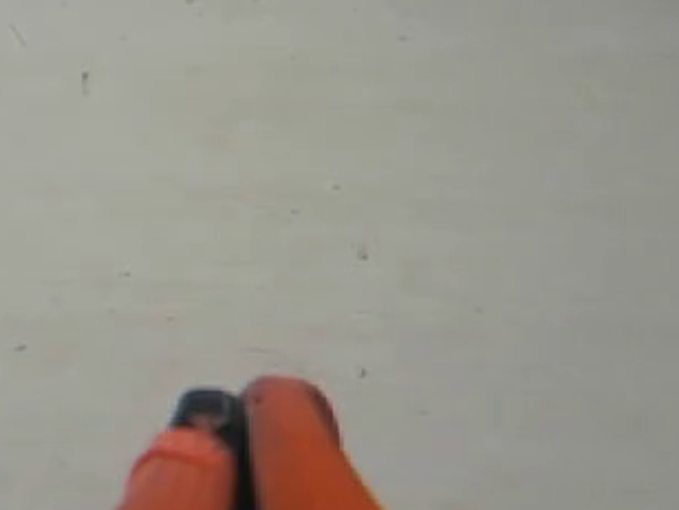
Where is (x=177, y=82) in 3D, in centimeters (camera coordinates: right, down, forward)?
(-7.9, -8.4, 52.0)

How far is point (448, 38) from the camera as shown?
0.567 m

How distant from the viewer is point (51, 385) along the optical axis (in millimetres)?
365

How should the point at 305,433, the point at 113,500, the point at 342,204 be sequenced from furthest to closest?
1. the point at 342,204
2. the point at 113,500
3. the point at 305,433

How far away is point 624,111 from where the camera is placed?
0.518 metres

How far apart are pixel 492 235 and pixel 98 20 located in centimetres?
25.6

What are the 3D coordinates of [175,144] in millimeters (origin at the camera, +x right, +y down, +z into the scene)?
(-73, -49, 480)

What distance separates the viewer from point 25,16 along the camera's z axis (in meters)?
0.568

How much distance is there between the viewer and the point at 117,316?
39.2 centimetres

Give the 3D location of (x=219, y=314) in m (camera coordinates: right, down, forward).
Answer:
(-0.044, 0.022, 0.396)

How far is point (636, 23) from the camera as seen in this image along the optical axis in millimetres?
589

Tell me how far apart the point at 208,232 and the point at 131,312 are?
0.053 metres

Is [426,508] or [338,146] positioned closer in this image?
[426,508]

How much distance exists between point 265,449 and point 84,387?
0.915ft

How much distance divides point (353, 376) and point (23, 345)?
11.6 cm

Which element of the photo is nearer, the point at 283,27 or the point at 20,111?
the point at 20,111

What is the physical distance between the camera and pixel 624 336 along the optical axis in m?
0.399

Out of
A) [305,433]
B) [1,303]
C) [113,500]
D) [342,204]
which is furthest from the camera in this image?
[342,204]

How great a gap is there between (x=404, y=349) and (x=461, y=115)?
159 mm

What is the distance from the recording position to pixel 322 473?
95 millimetres

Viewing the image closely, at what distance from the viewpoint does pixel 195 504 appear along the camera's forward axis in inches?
3.50

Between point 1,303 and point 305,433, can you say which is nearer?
point 305,433

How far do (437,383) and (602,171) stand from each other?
152mm
